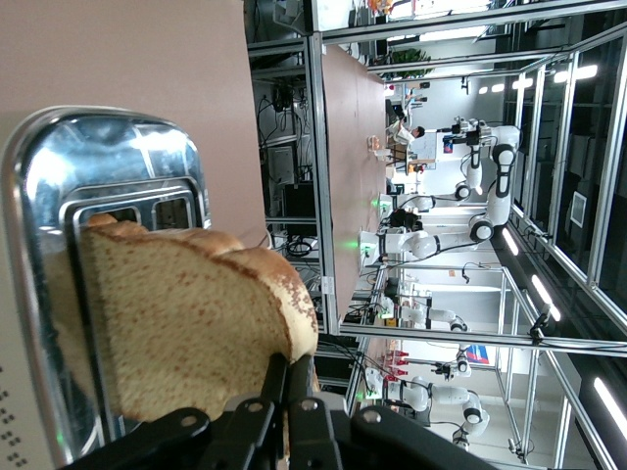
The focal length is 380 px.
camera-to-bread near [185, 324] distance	16.9 cm.
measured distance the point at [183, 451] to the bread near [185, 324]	7.2 cm.
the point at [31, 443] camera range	18.6 cm.
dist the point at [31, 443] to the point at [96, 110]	17.4 cm.
